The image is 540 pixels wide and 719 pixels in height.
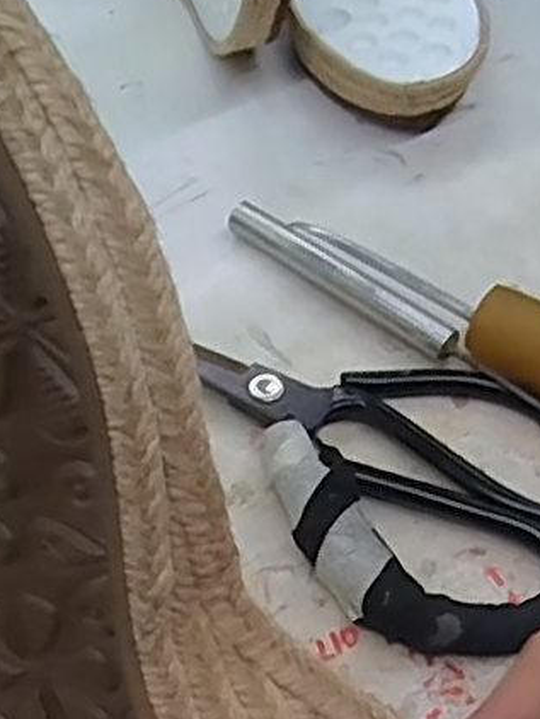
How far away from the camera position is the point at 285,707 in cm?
18.2

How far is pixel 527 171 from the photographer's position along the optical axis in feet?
1.374

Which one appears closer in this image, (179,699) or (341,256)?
(179,699)

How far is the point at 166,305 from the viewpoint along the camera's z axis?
148 mm

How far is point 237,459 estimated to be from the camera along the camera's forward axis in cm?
32.2

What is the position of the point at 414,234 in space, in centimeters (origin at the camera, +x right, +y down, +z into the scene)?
(5.7, -4.7, 38.4)

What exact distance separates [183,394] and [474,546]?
0.591 ft

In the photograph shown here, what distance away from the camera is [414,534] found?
0.996 ft

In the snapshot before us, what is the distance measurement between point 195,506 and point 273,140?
0.292 meters

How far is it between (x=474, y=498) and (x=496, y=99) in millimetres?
213

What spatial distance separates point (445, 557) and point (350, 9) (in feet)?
0.862

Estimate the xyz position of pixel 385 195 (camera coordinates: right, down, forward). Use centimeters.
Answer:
(4.7, -6.5, 40.1)

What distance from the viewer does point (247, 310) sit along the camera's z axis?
0.365 meters

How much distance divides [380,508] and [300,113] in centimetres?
20.0

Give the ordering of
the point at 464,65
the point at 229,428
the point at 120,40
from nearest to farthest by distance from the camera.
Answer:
the point at 229,428, the point at 464,65, the point at 120,40

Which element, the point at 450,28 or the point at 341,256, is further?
the point at 450,28

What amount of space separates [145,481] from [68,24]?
387mm

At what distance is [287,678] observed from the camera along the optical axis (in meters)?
0.183

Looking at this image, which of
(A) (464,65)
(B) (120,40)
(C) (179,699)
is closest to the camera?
(C) (179,699)

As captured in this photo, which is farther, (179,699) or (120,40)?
(120,40)

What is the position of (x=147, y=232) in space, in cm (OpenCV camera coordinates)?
(-1.8, -1.8, 14.7)

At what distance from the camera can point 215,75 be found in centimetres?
45.4

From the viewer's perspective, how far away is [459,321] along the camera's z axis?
0.342 metres
